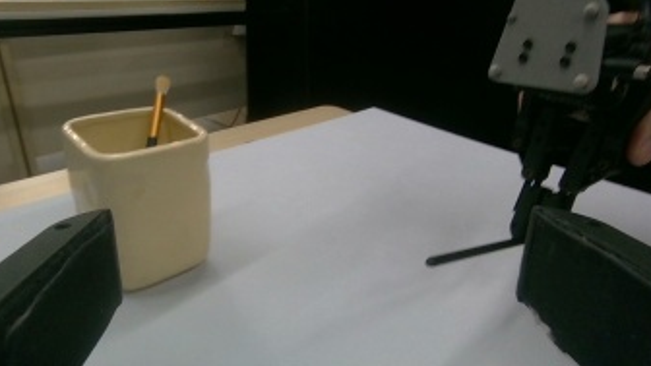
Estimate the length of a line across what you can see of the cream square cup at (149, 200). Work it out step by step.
Physical span ≈ 12.9 cm
Edges: (125, 112), (171, 276)
Span in pixels = sqrt((171 - 125)^2 + (276 - 112)^2) = 170 px
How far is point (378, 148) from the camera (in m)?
0.579
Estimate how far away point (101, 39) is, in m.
1.417
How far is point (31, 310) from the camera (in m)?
0.061
